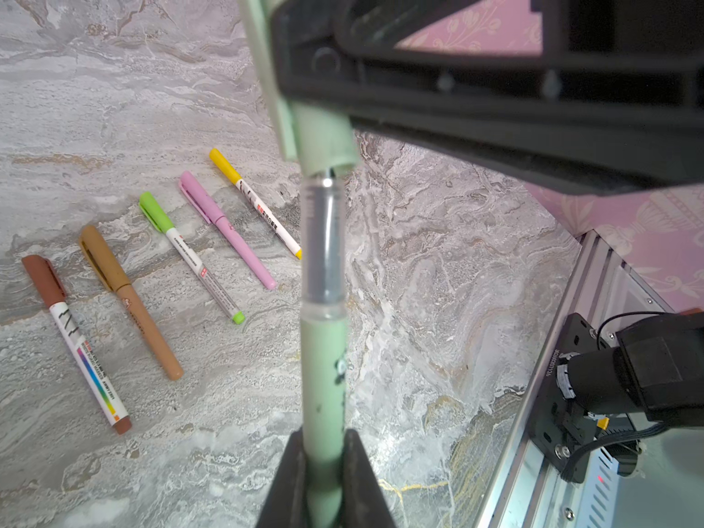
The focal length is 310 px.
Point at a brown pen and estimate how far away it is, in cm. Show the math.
Location: (93, 243)
Edge pixels: (83, 229), (176, 379)
Size in the image = √((176 − 83)² + (379 − 229)²) = 176 px
True size ≈ 13.7 cm
Depth = focal length × true size / size in the image = 310 × 13.7 / 176 = 24.1 cm
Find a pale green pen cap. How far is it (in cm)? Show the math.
Location: (151, 208)
Edge pixels: (141, 194), (166, 230)
Size in the image = √((166 − 141)² + (230 − 194)²) = 44 px
True size ≈ 3.9 cm
Depth = focal length × true size / size in the image = 310 × 3.9 / 44 = 27.5 cm
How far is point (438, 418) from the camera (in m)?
0.301
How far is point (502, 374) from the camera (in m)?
0.350
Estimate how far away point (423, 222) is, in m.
0.407
